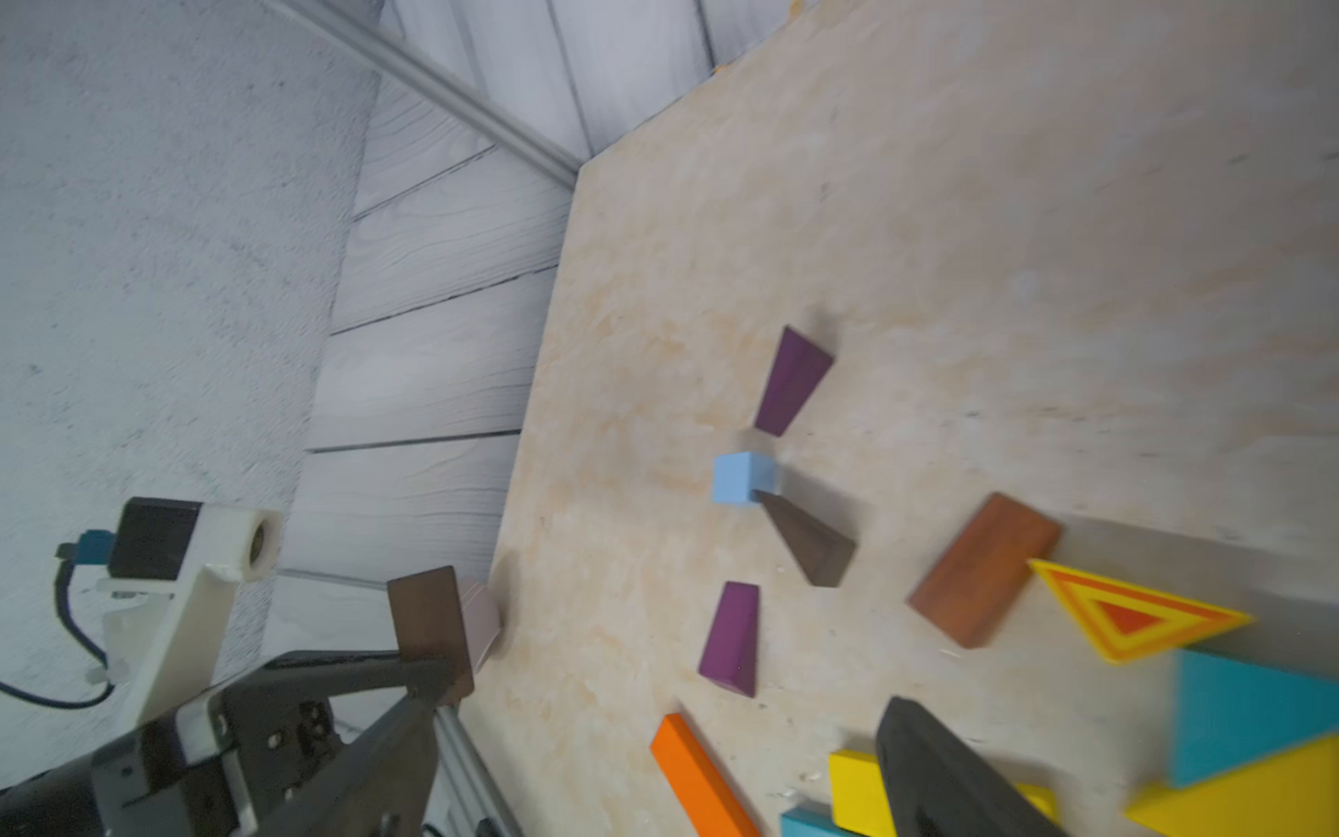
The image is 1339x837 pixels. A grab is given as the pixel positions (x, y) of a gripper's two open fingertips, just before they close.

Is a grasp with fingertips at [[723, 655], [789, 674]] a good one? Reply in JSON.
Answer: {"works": false, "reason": "finger_hits_object"}

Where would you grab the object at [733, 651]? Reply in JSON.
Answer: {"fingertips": [[704, 632], [768, 651]]}

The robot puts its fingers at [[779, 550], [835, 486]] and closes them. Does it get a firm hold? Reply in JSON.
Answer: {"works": true}

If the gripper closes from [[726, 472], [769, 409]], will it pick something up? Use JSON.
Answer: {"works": false, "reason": "slips"}

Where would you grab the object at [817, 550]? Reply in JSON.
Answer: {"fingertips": [[788, 559], [800, 480]]}

